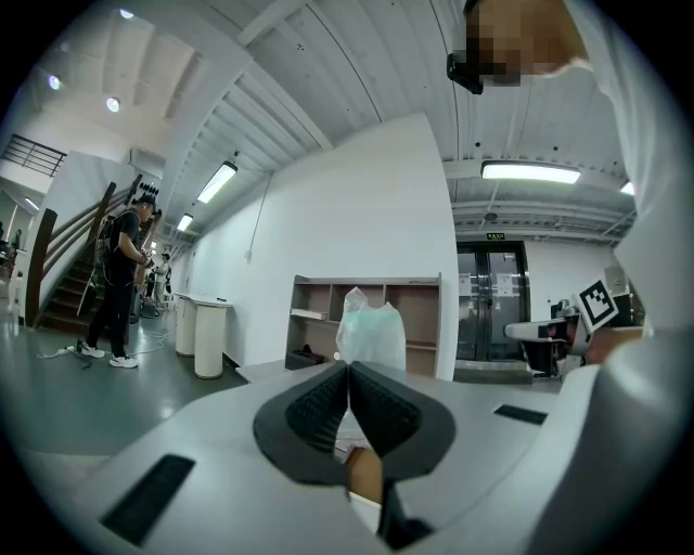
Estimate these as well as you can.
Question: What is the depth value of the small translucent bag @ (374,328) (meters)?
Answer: approximately 0.113m

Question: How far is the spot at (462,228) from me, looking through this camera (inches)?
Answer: approximately 109.6in

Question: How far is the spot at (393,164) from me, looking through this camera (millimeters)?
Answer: approximately 1070mm

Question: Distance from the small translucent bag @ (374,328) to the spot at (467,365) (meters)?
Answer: approximately 3.688m

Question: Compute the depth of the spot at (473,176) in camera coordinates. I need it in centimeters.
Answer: approximately 142.9cm

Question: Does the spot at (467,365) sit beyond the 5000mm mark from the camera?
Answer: no

